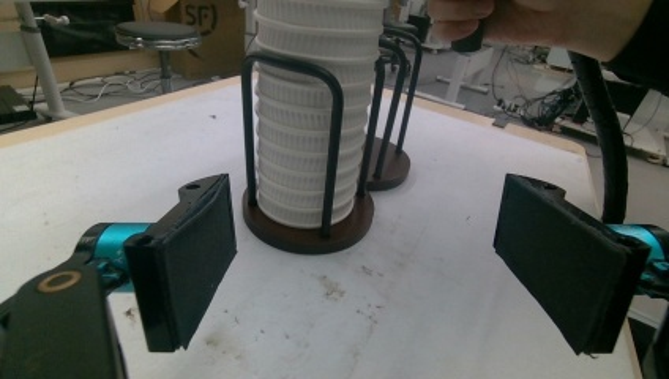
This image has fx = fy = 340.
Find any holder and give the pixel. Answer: 308,226
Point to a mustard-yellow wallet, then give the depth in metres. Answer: Not in view
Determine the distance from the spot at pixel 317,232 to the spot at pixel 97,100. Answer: 2.253 metres
